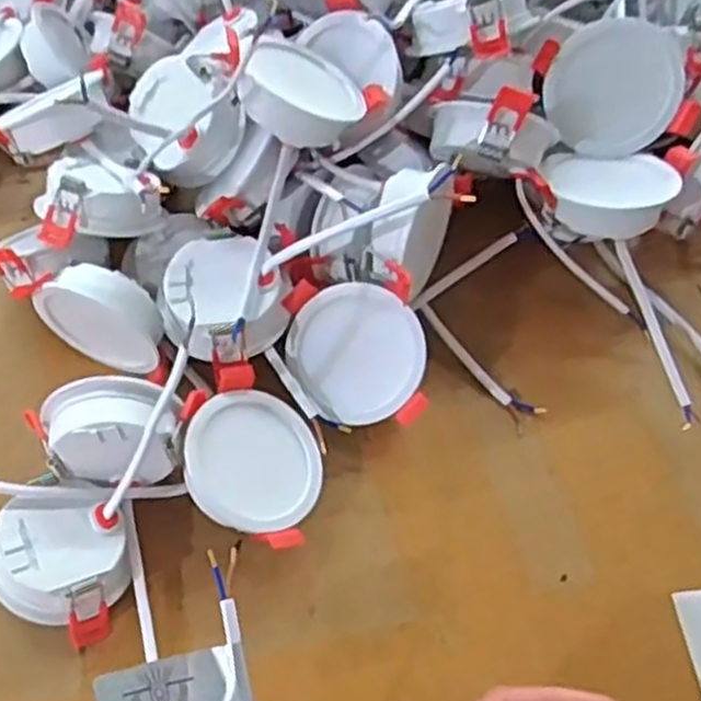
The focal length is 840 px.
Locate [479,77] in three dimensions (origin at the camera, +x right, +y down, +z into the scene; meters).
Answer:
(0.069, -0.150, 0.486)

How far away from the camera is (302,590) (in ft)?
1.364

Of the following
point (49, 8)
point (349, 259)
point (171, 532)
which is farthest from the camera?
point (49, 8)

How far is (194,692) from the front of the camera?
31.8 centimetres

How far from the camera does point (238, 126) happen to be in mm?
466

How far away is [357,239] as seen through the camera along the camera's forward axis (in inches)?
17.86

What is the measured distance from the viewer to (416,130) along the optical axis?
0.506m

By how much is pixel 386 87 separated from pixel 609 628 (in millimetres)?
301

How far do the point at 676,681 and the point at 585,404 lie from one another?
148 millimetres

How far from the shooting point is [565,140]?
512 millimetres

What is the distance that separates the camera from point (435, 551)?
43.0 centimetres

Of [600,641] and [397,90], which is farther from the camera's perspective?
[397,90]

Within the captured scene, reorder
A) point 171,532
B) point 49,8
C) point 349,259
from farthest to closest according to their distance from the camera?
point 49,8
point 349,259
point 171,532

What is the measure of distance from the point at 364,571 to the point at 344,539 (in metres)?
0.019

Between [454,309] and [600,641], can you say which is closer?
[600,641]

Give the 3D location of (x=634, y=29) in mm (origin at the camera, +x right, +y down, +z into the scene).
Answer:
(155, -177, 499)

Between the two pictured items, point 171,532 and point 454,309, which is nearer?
point 171,532

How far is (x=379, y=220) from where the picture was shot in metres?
0.439

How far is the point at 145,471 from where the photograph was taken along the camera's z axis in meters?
0.419

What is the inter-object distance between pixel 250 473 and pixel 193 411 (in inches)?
1.62

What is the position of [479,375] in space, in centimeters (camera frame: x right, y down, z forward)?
(7.1, 1.5, 48.8)

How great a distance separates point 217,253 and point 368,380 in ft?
0.345

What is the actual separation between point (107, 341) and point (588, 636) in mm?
284
